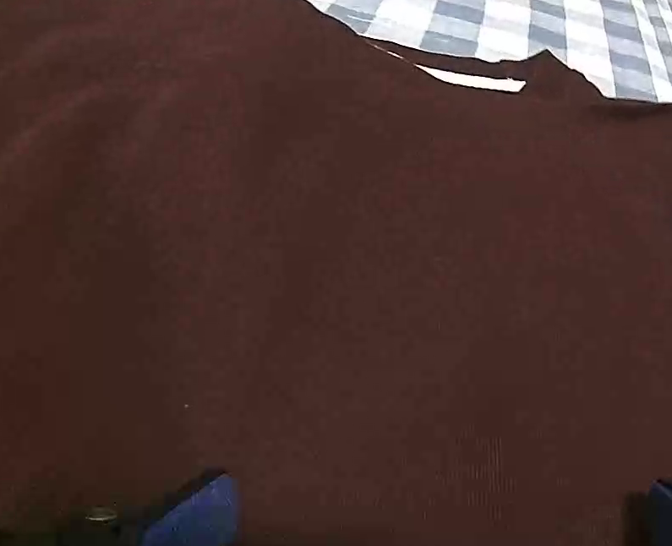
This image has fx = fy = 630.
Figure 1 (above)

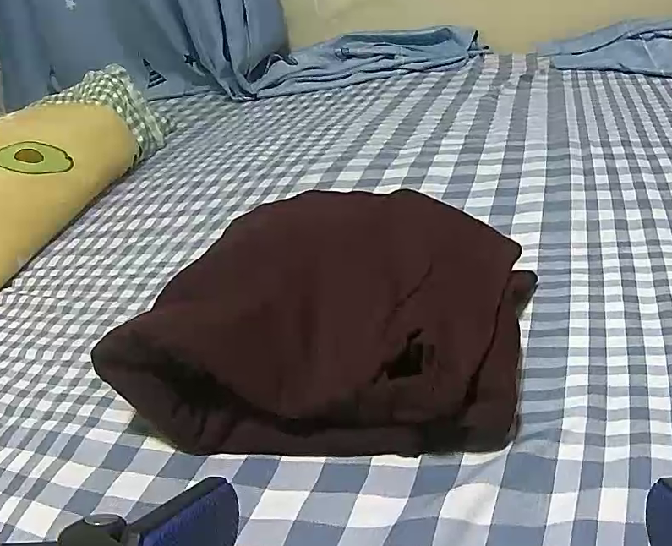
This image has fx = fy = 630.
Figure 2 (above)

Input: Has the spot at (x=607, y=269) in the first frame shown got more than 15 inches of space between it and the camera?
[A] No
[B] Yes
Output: A
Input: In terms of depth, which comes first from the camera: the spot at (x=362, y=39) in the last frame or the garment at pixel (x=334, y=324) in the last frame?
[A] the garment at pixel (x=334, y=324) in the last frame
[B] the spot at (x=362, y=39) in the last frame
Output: A
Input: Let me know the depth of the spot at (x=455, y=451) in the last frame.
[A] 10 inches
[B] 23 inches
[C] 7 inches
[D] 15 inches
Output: D
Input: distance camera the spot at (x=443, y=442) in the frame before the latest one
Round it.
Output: 7 inches
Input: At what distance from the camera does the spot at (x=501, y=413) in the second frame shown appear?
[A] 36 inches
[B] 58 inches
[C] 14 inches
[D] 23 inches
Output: C
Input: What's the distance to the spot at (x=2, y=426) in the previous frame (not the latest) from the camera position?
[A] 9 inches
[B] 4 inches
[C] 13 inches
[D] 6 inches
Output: D
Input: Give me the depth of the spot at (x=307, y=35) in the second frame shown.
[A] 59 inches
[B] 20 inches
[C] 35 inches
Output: A
